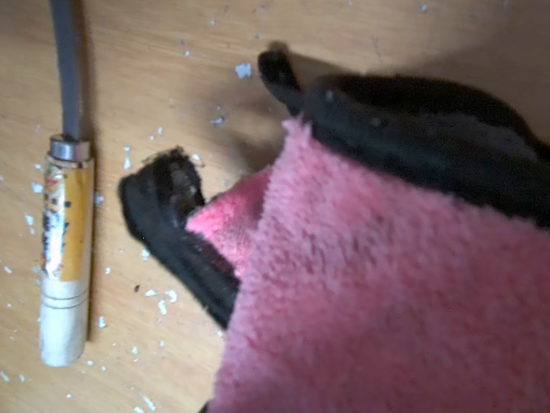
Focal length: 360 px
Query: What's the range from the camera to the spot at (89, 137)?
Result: Approx. 20.4 centimetres
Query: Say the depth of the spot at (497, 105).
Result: Approx. 11.0 centimetres
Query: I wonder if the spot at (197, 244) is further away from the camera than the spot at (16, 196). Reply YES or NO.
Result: NO
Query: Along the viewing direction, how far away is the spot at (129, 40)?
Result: Approx. 17.6 centimetres
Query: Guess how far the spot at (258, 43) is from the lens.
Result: Approx. 14.6 centimetres
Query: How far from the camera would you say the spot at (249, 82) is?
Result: Approx. 15.2 centimetres
